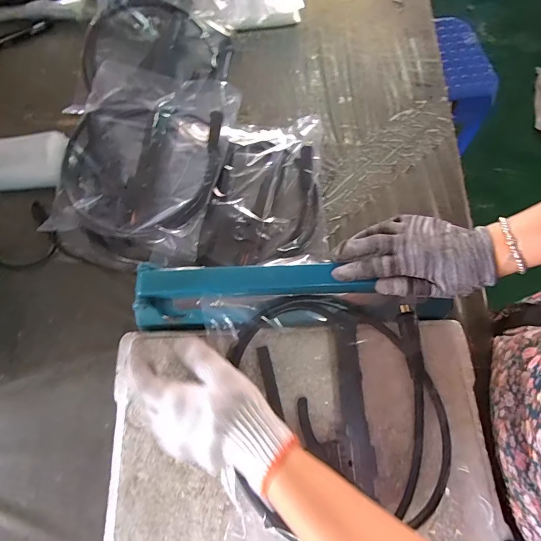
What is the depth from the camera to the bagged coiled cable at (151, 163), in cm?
55.5
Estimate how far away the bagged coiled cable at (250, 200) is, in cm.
54.2
